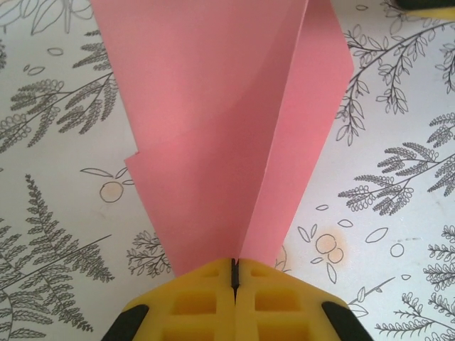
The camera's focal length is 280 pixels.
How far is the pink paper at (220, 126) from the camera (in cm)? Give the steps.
Real size ≈ 8.3 cm
Edge pixels: (135, 137), (334, 113)
Size in the image = √((334 − 135)² + (137 − 113)²) = 200 px
Depth = focal length × real size ÷ size in the image = 280 × 8.3 ÷ 200 = 11.6 cm
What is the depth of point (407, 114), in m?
0.12
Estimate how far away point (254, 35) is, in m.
0.12
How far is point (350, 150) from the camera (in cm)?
11.8
